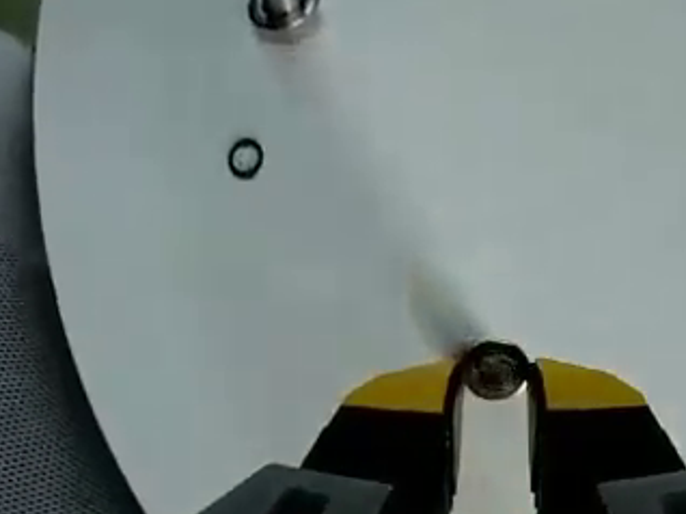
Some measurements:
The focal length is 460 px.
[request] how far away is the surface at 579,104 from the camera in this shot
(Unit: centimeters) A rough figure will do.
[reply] 18 cm
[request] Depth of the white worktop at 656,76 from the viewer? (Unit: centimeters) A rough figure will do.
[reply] 17 cm
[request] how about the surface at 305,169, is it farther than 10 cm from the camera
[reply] yes
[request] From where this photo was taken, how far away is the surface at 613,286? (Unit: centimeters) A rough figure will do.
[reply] 16 cm
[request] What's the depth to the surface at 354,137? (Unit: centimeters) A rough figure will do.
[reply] 19 cm
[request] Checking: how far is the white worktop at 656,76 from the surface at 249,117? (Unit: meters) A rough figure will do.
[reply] 0.20 m
